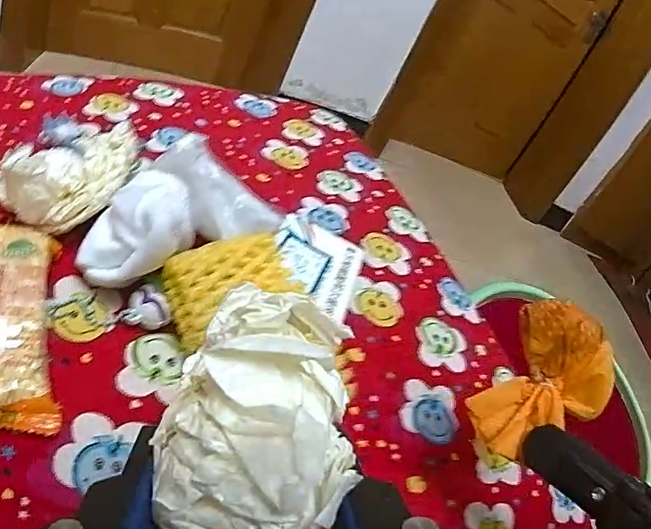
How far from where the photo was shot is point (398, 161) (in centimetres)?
185.1

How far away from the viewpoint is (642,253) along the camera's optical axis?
231.4cm

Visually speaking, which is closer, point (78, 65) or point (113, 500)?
point (113, 500)

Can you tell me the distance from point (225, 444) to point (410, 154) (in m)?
1.97

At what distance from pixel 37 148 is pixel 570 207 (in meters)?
2.29

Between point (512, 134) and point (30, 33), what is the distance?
2.02 m

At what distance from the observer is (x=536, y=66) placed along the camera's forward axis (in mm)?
1820

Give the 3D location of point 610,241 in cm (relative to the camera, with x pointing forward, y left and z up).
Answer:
(223.8, -153.1, 16.1)

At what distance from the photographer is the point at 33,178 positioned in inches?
7.08

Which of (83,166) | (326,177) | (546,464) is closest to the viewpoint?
(546,464)

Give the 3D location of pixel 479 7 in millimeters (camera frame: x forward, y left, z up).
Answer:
(1599, -625, 996)

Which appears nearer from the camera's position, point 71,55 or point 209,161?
point 209,161

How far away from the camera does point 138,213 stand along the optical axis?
0.18m

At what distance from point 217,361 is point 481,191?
2114 mm

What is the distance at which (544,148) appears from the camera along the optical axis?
79.96 inches

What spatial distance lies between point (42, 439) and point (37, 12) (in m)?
1.71

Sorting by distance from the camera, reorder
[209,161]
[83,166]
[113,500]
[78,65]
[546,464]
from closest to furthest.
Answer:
1. [113,500]
2. [546,464]
3. [83,166]
4. [209,161]
5. [78,65]

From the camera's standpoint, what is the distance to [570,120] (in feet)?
6.24

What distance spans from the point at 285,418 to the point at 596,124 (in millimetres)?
2178

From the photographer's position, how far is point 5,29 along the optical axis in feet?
3.84

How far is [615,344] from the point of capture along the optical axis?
172.6 centimetres

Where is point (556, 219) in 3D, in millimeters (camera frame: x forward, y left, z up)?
(2133, -1127, 238)
